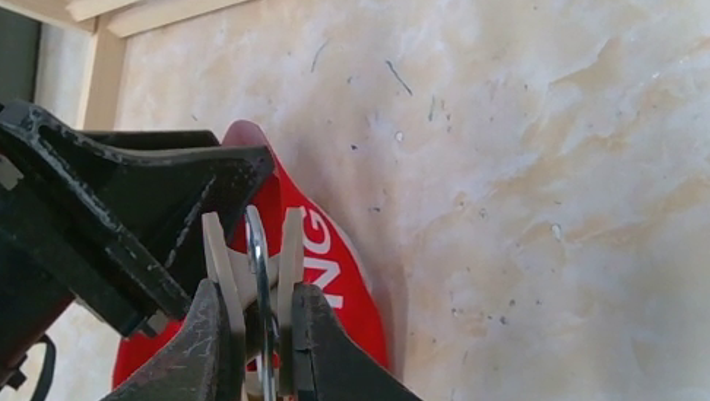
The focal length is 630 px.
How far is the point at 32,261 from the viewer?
0.201 m

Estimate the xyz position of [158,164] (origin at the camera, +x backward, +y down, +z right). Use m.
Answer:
(-0.227, -0.013, -0.073)

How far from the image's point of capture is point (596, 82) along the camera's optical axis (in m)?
0.241

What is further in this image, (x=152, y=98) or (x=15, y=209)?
(x=152, y=98)

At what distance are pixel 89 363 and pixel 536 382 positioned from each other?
320 millimetres

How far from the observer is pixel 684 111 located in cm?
22.2

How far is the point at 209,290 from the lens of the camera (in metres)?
0.129

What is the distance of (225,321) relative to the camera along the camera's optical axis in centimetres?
11.4

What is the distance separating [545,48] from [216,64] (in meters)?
0.207

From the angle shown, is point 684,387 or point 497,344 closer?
point 684,387

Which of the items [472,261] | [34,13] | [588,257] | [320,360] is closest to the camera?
[320,360]

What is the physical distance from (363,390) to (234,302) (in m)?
0.049

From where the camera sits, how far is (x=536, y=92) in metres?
0.255

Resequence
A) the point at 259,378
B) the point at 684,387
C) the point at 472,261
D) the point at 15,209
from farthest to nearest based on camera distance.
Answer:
the point at 472,261, the point at 684,387, the point at 15,209, the point at 259,378

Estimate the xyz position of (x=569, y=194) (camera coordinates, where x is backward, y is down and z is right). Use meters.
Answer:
(-0.241, -0.002, 0.078)

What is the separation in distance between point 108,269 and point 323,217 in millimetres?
98

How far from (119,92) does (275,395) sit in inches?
15.13

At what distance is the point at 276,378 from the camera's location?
126 millimetres

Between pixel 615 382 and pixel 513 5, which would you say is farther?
pixel 513 5

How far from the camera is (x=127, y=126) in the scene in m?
0.439

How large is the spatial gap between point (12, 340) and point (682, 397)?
0.220 metres

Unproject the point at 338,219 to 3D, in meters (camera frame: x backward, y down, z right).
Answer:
(-0.307, 0.009, -0.009)

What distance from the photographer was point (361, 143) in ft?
1.002
